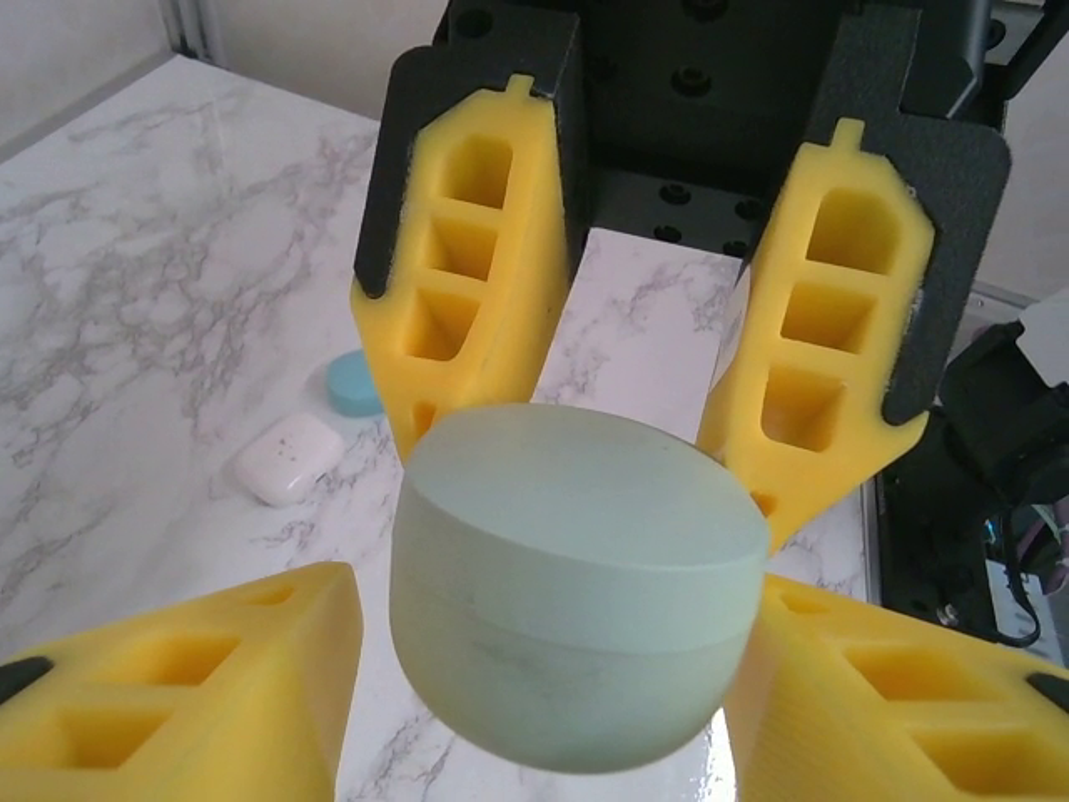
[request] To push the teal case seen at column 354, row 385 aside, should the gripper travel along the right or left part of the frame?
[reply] left
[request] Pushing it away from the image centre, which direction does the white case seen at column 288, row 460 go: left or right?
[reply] left
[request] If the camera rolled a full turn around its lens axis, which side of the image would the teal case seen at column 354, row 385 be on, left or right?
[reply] left
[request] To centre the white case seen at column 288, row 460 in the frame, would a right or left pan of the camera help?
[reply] left
